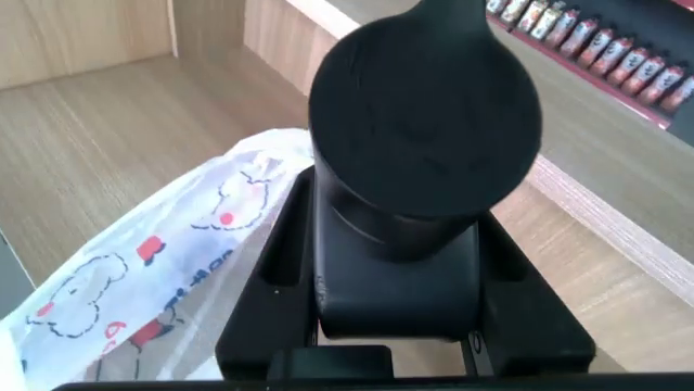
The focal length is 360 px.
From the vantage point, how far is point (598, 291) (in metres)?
0.460

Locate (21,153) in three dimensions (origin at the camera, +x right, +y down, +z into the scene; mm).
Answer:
(-420, -52, 445)

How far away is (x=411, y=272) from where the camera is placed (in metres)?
0.078

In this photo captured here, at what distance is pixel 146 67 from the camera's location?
0.596 metres

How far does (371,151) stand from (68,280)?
300 millimetres

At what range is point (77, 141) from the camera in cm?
47.8

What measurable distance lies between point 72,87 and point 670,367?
3.003 ft

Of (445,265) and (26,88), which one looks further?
(26,88)

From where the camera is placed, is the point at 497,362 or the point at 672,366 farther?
the point at 672,366

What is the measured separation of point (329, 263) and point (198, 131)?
1.748 ft

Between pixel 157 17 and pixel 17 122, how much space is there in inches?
10.28

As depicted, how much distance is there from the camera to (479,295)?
0.081m

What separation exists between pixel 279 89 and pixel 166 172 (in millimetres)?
267

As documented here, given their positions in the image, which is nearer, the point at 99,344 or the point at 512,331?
the point at 512,331

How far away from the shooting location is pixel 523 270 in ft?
0.282

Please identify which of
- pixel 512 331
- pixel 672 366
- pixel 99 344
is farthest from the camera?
pixel 672 366

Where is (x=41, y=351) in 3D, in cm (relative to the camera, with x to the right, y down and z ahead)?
(-22.1, 11.4, 25.1)

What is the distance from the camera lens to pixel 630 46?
2.029 feet

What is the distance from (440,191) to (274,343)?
0.045 metres

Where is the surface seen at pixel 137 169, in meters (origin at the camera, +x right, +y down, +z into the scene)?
(-0.288, -0.033, 0.478)

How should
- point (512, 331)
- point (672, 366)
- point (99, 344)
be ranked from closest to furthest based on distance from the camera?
1. point (512, 331)
2. point (99, 344)
3. point (672, 366)

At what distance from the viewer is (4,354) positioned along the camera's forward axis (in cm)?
22.8

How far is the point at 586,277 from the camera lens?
46.2 cm
